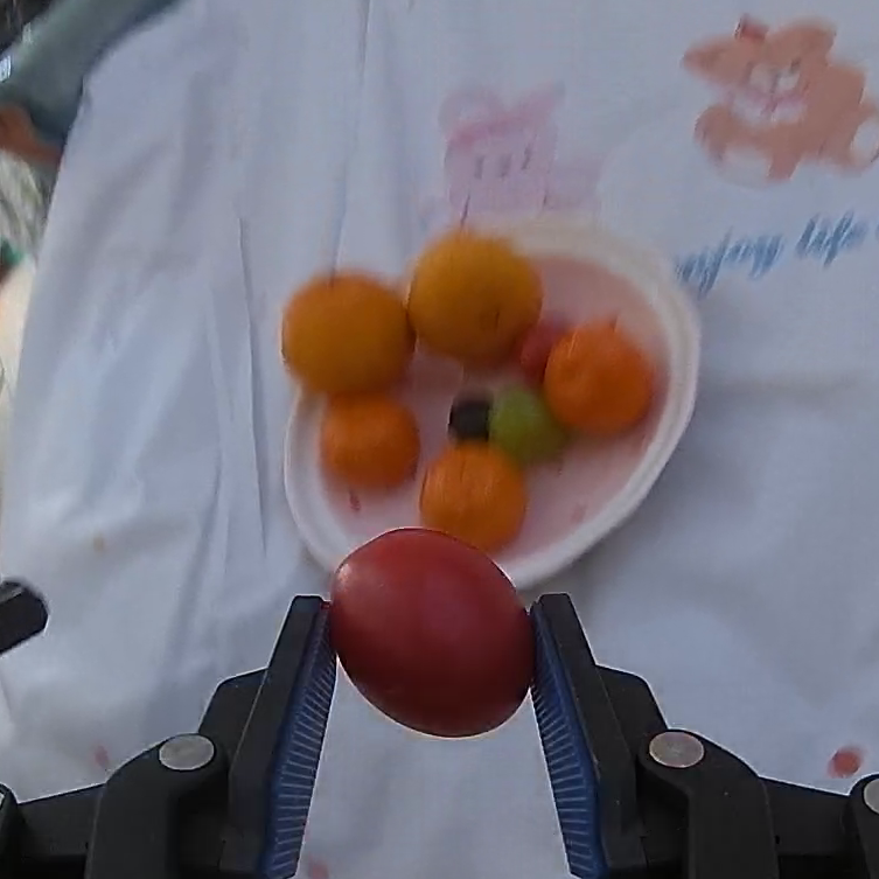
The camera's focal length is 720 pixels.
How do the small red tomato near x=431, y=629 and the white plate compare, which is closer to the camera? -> the small red tomato
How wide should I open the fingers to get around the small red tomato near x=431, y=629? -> 3.0 centimetres
